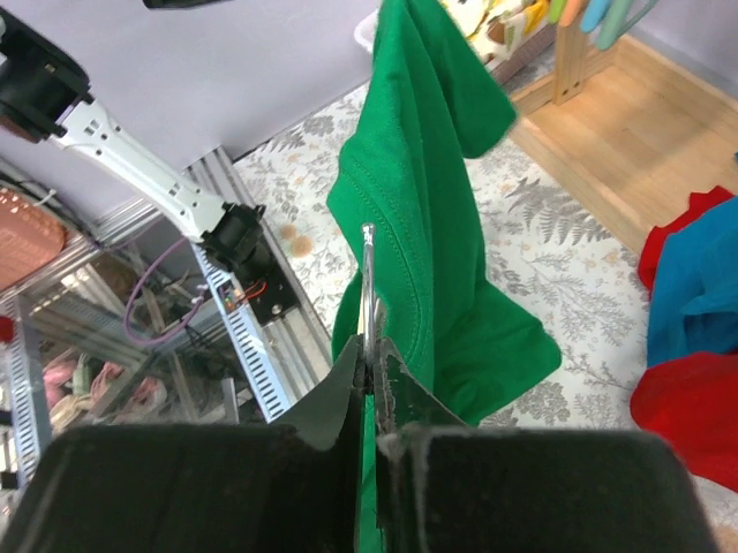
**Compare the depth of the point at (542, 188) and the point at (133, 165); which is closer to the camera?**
point at (133, 165)

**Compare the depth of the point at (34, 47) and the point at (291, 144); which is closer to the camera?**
point at (34, 47)

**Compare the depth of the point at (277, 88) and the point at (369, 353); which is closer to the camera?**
point at (369, 353)

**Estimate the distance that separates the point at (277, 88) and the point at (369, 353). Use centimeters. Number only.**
85.3

